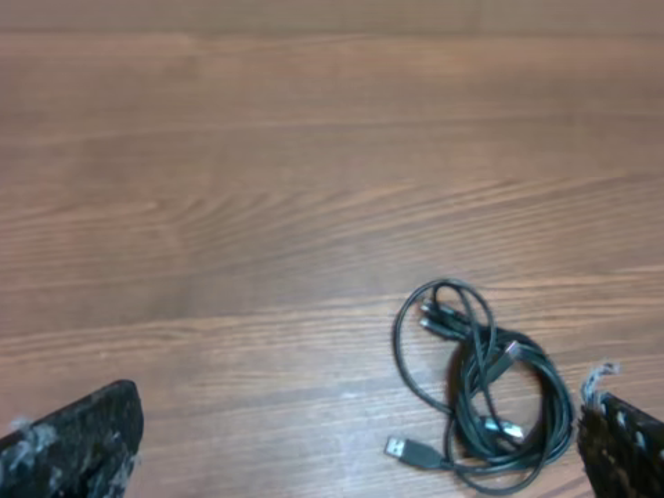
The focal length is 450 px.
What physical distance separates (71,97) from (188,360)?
1.061ft

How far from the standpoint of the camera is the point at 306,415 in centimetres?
34.9

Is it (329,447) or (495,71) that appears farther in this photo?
(495,71)

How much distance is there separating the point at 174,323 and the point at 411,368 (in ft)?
0.653

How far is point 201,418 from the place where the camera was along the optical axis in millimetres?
345

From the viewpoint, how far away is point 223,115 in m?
0.496

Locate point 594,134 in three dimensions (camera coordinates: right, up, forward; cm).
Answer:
(32.1, 14.0, 52.4)

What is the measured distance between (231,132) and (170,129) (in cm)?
6.2

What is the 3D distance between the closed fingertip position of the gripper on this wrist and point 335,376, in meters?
0.278

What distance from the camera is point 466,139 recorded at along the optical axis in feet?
1.657

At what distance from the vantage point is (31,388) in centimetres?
34.9

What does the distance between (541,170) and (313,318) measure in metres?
0.309

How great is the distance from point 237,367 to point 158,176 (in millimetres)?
208

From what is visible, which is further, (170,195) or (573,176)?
(573,176)

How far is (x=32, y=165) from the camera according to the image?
44.9 cm

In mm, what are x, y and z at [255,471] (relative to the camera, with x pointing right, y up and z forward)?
(-55, -161, 329)

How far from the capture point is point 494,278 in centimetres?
41.7

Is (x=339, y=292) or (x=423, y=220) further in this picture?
(x=423, y=220)

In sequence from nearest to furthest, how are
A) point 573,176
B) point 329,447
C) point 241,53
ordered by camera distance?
point 329,447
point 573,176
point 241,53

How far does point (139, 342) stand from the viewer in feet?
1.214

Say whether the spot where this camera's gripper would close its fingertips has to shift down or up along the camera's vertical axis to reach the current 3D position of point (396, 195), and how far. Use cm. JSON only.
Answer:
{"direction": "up", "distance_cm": 8.8}

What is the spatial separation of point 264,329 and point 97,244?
0.556ft

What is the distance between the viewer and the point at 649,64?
1.976 feet

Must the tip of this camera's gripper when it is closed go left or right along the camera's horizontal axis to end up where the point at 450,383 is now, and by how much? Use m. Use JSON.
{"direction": "right", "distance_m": 0.092}

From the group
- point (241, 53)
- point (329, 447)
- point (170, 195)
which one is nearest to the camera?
point (329, 447)

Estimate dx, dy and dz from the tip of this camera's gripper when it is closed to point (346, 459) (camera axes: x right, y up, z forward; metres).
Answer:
(0.005, -0.124, 0.240)

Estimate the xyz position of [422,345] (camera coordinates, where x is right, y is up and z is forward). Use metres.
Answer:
(0.078, -0.083, 0.381)
